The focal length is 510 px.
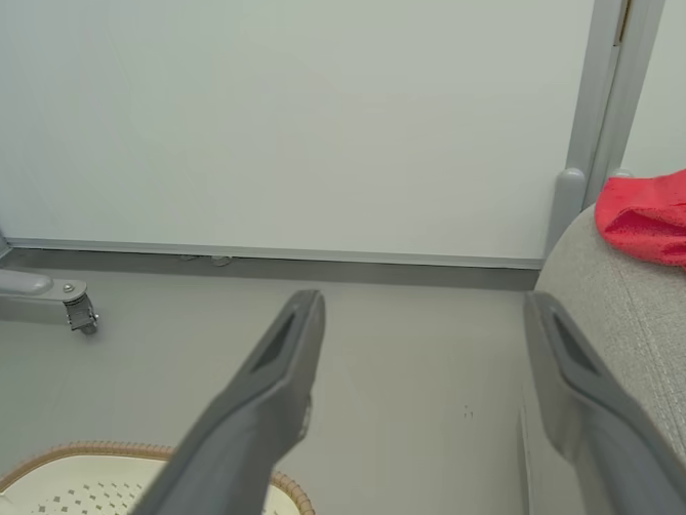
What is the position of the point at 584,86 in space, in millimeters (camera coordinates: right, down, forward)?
(308, -218, 608)

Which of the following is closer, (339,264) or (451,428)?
(451,428)

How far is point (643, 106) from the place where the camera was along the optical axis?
60.2cm

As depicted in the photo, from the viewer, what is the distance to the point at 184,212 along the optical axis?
0.842m

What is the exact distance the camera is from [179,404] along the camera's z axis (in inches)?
27.58

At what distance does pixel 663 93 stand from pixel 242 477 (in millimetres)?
707

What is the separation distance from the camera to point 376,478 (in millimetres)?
575

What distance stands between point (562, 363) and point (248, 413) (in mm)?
52

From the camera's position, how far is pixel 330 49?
2.133ft

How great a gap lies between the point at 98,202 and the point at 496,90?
64.7 cm

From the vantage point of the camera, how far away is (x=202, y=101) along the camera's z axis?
72.6cm

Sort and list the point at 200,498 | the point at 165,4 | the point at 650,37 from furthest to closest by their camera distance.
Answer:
the point at 165,4, the point at 650,37, the point at 200,498

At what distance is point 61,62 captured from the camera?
73.4 cm

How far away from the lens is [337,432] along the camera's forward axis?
635 mm

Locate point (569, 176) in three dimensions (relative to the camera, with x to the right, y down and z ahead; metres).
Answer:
(0.313, -0.111, 0.662)

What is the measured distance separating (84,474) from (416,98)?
1.829ft

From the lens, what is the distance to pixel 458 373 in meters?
0.685

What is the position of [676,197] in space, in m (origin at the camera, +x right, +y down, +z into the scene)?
(0.224, -0.041, 0.313)

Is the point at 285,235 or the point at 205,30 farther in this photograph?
the point at 285,235

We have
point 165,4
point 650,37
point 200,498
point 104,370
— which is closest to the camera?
point 200,498

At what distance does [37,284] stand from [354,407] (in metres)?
0.527

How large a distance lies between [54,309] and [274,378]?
37.00 inches

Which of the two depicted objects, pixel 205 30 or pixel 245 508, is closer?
pixel 245 508
